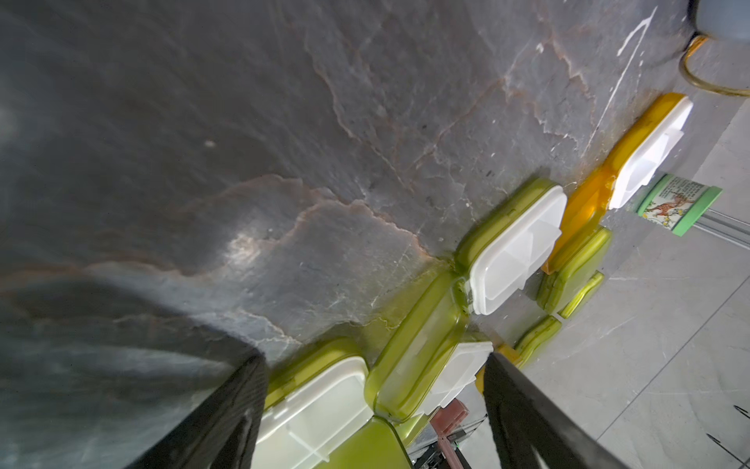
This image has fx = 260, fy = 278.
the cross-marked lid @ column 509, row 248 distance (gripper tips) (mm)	82
